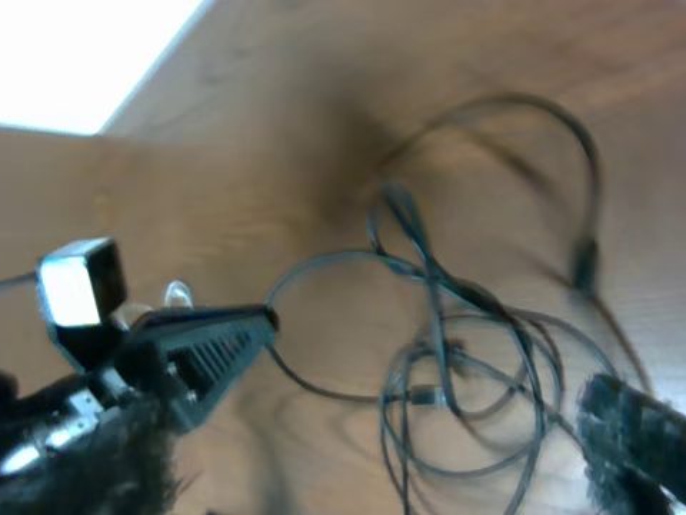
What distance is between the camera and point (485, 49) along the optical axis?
33.4 cm

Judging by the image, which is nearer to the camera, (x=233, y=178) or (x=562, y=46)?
(x=562, y=46)

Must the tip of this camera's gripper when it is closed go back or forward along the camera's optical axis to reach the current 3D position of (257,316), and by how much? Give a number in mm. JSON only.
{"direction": "forward", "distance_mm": 186}

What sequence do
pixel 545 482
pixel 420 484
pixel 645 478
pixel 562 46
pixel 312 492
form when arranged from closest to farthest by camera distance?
pixel 645 478
pixel 562 46
pixel 545 482
pixel 420 484
pixel 312 492

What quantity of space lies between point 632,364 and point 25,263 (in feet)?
3.428

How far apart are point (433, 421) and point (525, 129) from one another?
24.6 centimetres

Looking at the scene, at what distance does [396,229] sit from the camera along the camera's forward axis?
0.409m

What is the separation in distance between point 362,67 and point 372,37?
0.027 meters

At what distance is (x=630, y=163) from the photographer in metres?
0.268

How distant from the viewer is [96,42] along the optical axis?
723 mm

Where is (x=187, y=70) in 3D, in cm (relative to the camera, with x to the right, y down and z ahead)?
(-22.9, -27.7, 69.3)

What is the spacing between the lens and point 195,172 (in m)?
0.695

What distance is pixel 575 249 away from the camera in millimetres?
296

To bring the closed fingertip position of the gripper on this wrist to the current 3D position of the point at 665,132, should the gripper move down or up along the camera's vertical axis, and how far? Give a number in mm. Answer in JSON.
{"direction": "up", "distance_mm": 106}

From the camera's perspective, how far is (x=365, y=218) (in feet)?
1.434

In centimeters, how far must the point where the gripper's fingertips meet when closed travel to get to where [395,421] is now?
35.4

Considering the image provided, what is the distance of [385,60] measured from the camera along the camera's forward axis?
0.406 m

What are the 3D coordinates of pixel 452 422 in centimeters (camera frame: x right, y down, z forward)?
(9.1, 13.6, 37.9)

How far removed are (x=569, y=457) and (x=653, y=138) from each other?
0.694 ft

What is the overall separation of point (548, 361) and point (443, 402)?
10.3 cm

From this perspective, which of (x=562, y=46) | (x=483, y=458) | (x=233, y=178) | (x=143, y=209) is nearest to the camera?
(x=562, y=46)

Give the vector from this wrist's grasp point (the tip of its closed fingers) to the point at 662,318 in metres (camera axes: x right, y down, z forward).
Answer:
(0.183, 0.001, 0.166)

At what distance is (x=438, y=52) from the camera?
364 mm

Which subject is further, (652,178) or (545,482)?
(545,482)

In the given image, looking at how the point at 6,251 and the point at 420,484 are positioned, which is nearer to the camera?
the point at 420,484

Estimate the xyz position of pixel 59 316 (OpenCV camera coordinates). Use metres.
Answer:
(-0.156, 0.033, 0.260)

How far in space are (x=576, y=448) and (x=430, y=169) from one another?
0.753 ft
